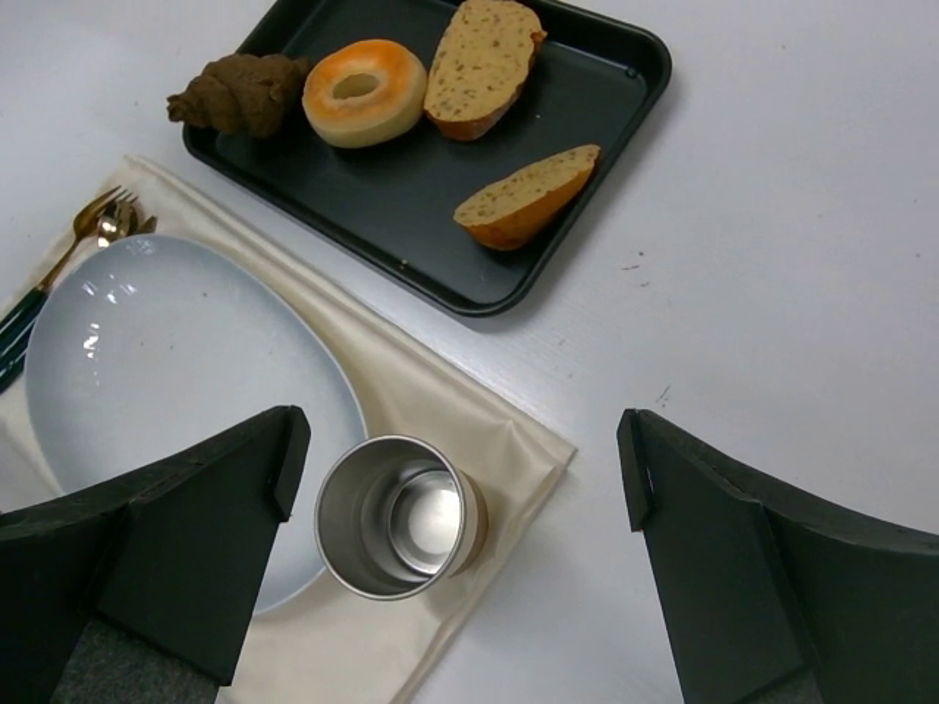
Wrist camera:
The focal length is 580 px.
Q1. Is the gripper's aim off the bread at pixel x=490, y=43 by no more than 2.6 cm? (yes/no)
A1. no

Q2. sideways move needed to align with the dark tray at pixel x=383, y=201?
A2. left by 7.0 cm

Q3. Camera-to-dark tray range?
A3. roughly 43.0 cm

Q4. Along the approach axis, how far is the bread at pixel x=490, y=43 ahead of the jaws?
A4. roughly 36.0 cm

